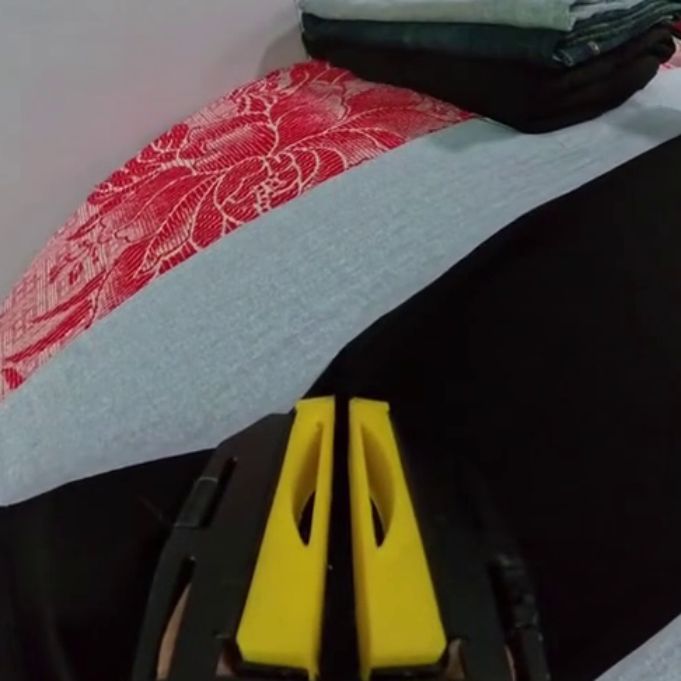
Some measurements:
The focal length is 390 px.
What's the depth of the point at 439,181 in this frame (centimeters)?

Close to 30.1 centimeters.

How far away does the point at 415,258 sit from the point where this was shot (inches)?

Estimated at 10.1 inches.

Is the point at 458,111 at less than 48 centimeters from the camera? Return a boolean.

true

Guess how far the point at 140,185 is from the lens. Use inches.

Close to 15.9 inches.

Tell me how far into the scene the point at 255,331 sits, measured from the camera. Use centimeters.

It's 24.3 centimeters away.

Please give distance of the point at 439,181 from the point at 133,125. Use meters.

I get 0.408 meters.

